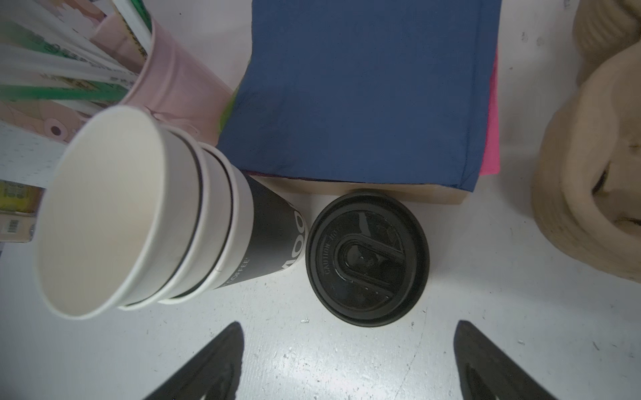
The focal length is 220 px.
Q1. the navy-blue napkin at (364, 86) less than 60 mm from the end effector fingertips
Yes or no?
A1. no

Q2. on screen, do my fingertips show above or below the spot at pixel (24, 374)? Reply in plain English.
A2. In the 2D image, the fingertips are above the spot at pixel (24, 374).

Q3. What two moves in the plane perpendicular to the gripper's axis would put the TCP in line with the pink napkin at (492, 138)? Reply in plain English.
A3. Shift 89 mm to the right and 62 mm up.

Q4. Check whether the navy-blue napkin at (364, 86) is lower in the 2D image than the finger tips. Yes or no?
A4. No.

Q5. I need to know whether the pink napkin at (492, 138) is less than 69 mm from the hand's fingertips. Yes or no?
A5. no

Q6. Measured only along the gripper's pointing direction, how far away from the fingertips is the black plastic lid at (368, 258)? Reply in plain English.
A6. Roughly 61 mm ahead of the tips.

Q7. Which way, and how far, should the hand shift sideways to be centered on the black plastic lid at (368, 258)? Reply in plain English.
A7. That's 20 mm to the right.

